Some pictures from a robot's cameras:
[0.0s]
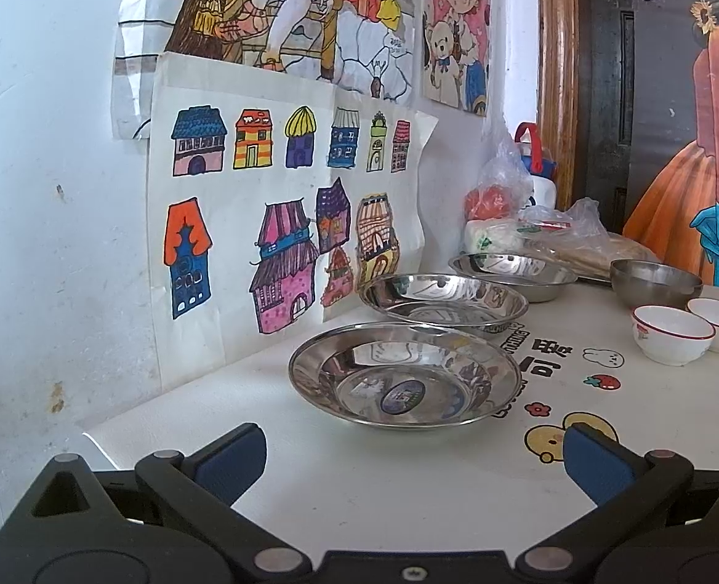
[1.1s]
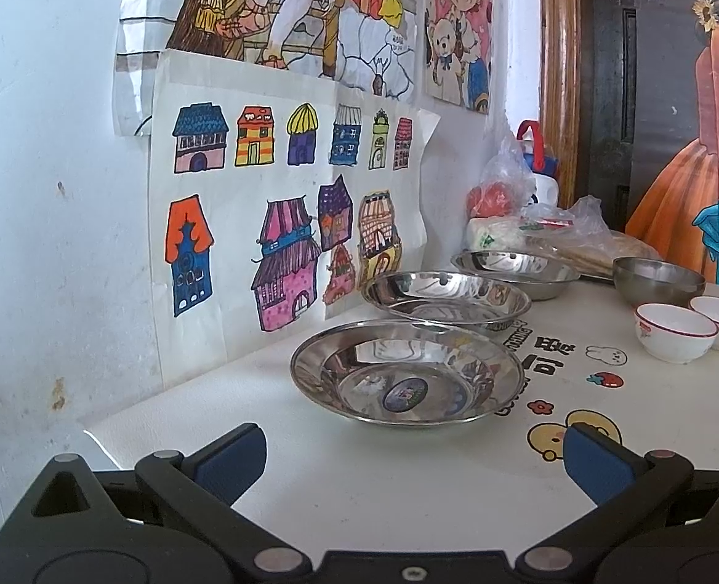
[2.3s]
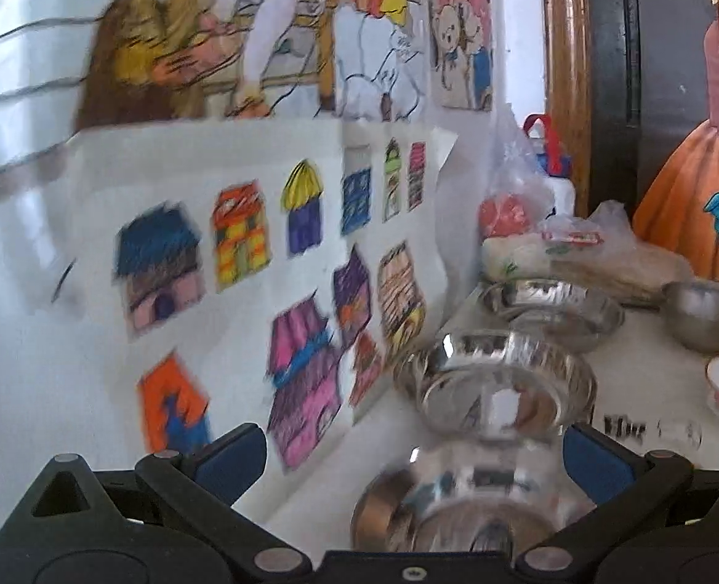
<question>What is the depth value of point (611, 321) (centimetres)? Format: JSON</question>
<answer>{"value_cm": 46.2}</answer>
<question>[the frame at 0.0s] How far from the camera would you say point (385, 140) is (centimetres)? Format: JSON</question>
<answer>{"value_cm": 49.9}</answer>
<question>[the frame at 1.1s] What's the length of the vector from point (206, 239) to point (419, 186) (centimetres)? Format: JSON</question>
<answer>{"value_cm": 33.1}</answer>
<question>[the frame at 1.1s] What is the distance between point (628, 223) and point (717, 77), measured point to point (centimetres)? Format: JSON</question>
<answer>{"value_cm": 42.6}</answer>
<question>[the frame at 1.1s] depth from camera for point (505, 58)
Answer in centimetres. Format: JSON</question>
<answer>{"value_cm": 76.7}</answer>
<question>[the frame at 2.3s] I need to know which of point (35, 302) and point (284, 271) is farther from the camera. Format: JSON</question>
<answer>{"value": "point (284, 271)"}</answer>
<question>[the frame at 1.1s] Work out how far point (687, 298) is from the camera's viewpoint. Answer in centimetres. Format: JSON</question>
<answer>{"value_cm": 44.0}</answer>
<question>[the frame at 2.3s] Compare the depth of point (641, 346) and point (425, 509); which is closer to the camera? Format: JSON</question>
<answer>{"value": "point (425, 509)"}</answer>
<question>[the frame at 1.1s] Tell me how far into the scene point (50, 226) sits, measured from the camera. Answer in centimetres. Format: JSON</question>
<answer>{"value_cm": 22.4}</answer>
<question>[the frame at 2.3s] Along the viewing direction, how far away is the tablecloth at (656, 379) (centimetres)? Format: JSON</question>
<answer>{"value_cm": 37.0}</answer>
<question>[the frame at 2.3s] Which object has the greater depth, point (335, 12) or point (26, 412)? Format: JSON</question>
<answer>{"value": "point (335, 12)"}</answer>
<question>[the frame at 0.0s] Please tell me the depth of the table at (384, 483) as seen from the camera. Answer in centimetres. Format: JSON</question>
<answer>{"value_cm": 23.2}</answer>
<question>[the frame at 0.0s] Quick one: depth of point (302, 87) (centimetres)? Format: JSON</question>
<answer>{"value_cm": 37.3}</answer>
